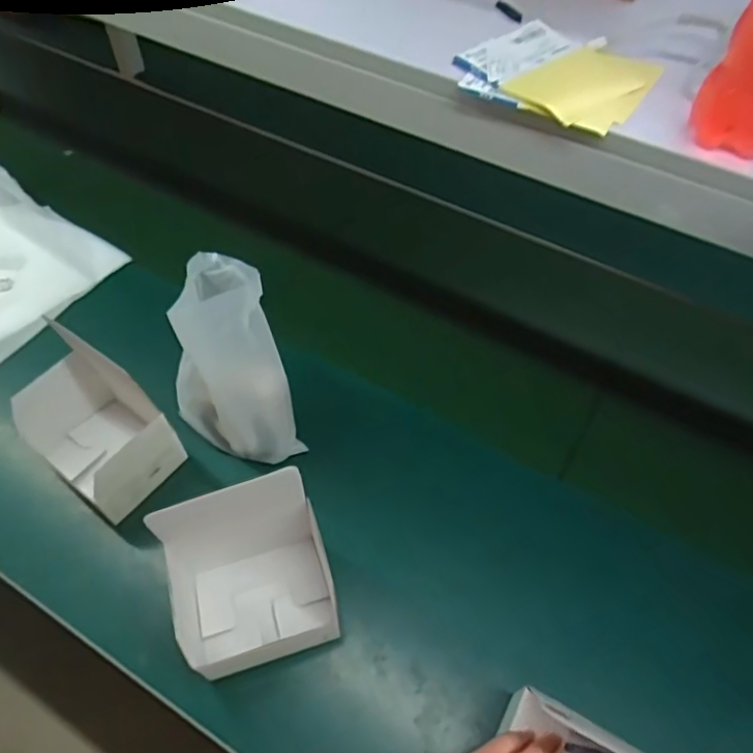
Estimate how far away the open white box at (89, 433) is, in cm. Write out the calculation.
Edge pixels: (46, 320), (187, 458)
Actual size ≈ 23.8 cm
Size in the image = sqrt((187 - 46)^2 + (458 - 320)^2) = 197 px
Focal length ≈ 600 px
Depth = focal length * actual size / size in the image = 600 * 23.8 / 197 = 72.5 cm
